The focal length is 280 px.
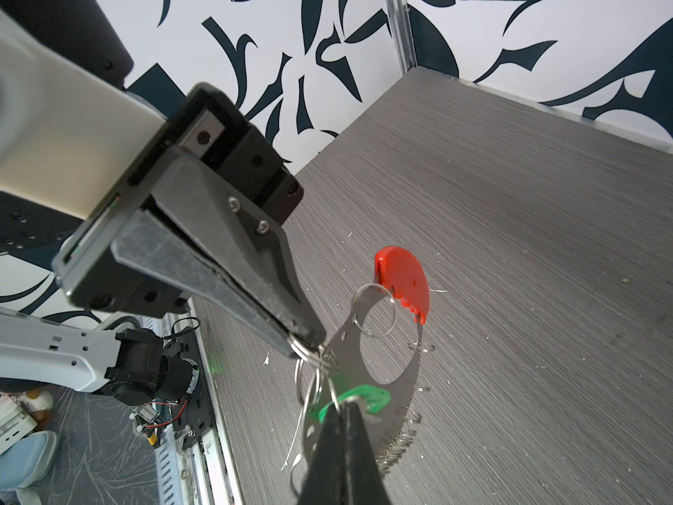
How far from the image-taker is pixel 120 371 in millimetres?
386

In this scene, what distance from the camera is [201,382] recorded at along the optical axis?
490 mm

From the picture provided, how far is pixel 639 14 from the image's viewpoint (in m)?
0.335

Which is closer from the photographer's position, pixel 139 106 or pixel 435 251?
pixel 139 106

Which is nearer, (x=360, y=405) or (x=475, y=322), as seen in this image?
(x=360, y=405)

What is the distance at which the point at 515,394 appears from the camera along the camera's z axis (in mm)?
307

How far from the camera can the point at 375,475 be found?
2.45 inches

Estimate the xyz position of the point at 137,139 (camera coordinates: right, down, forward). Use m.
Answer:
(-0.081, -0.043, 0.118)

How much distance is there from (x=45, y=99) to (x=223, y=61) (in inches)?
22.31

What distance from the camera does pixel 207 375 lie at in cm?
50.2

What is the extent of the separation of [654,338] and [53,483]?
3.098ft

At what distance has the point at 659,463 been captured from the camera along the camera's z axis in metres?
0.241

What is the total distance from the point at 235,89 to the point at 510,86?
0.538 meters

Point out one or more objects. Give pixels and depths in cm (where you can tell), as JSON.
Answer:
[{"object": "keys", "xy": [316, 360], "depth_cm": 9.9}, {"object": "keyring", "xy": [400, 384]}]

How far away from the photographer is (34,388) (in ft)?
1.983

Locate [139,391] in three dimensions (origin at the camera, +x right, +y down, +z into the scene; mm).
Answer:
(-278, 185, 406)

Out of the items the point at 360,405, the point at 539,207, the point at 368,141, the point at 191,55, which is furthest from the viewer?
the point at 368,141

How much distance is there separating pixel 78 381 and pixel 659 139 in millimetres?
834
